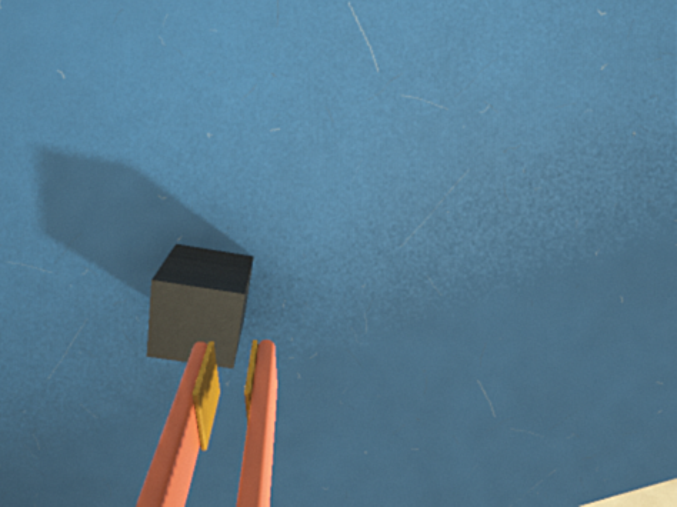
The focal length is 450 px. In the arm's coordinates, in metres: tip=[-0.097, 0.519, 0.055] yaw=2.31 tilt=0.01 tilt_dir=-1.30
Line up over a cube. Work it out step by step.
Cube: at (199, 303)
Where the gripper would land: (274, 189)
Offset right in the picture: about -0.034 m
Offset up in the picture: about -0.040 m
Picture right, in the arm's axes = (cos(yaw), sin(yaw)) = (cos(2.31), sin(2.31)) = (-0.674, 0.739)
Picture up, in the arm's axes = (-sin(yaw), cos(yaw)) = (-0.739, -0.674)
Move = offset right * picture right + offset up * picture up = -0.034 * (-0.674, 0.739) + (-0.040) * (-0.739, -0.674) = (0.052, 0.002) m
New position = tip + move = (-0.097, 0.519) + (0.052, 0.002) = (-0.045, 0.521) m
Length of the move = sqrt(0.052^2 + 0.002^2) = 0.052 m
Lined up before moving (within 0.02 m)? 0.052 >= 0.02, so no
